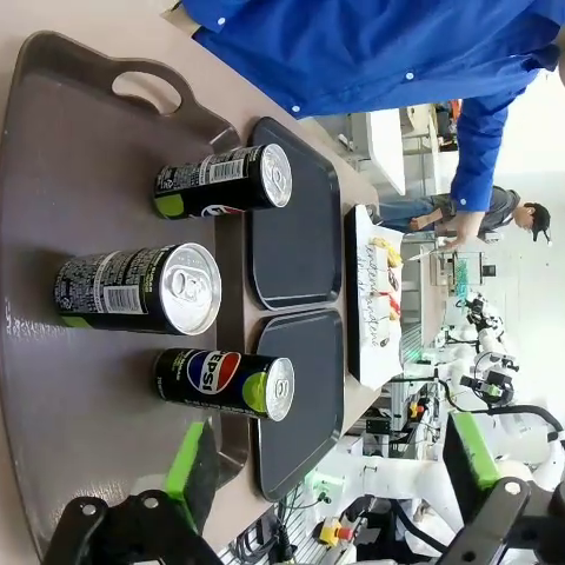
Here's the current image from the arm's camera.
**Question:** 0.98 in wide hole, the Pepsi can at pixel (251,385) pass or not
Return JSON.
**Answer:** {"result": false}

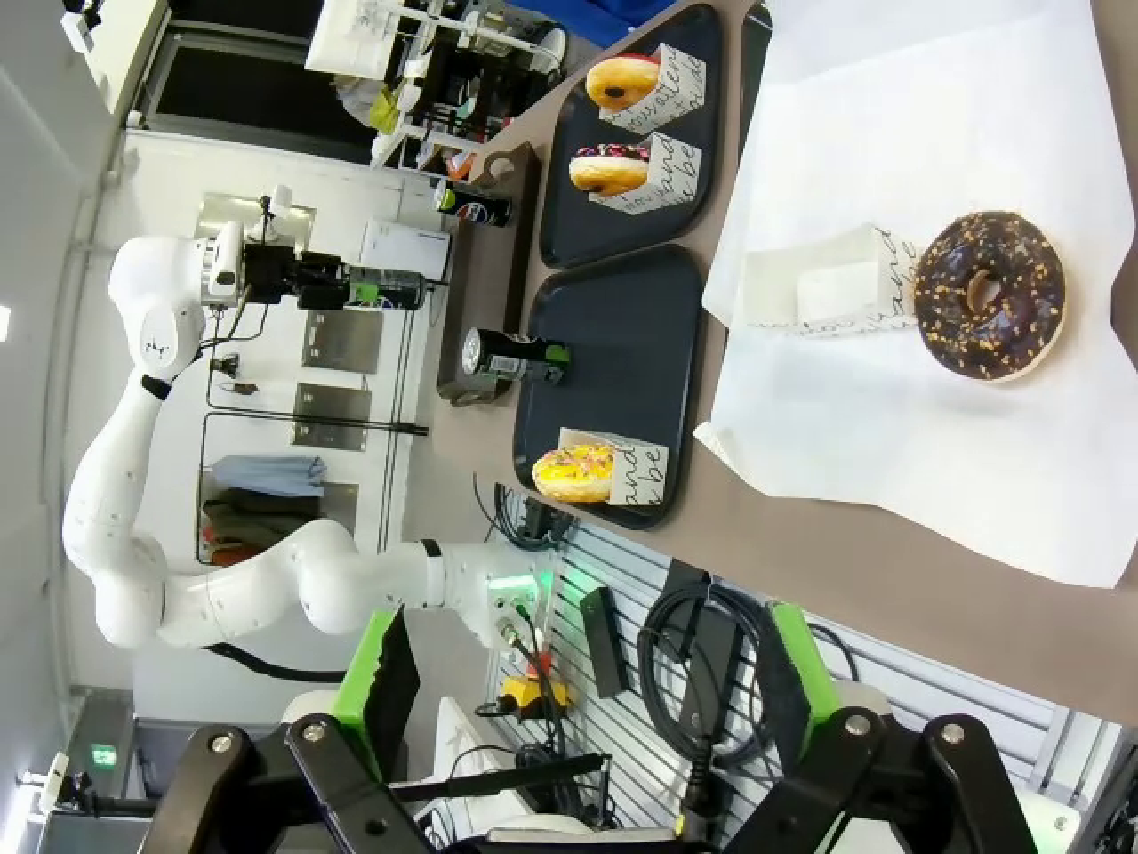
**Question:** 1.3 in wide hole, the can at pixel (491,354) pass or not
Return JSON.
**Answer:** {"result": false}

